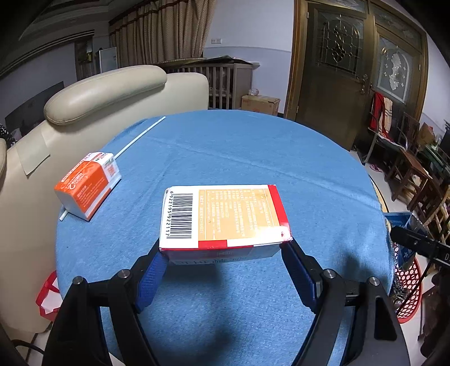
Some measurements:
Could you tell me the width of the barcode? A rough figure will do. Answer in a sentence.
I'd say 16 mm.
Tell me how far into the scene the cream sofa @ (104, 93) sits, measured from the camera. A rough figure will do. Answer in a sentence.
That's 379 mm.
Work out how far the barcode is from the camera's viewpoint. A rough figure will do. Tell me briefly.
Estimated at 104 mm.
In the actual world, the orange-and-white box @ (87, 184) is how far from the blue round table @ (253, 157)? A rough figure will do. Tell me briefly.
About 364 mm.
